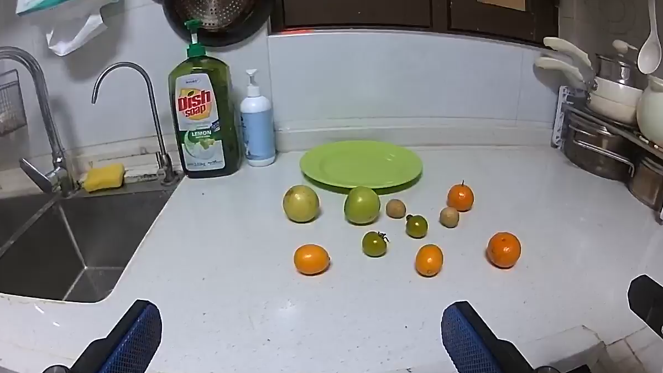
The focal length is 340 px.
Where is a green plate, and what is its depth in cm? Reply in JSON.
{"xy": [346, 164], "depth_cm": 63.6}
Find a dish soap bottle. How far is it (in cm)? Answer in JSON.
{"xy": [199, 84], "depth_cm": 54.6}
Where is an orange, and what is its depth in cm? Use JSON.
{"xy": [503, 249], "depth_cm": 34.1}
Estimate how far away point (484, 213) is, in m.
0.461
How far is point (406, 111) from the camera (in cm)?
70.3
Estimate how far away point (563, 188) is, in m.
0.518
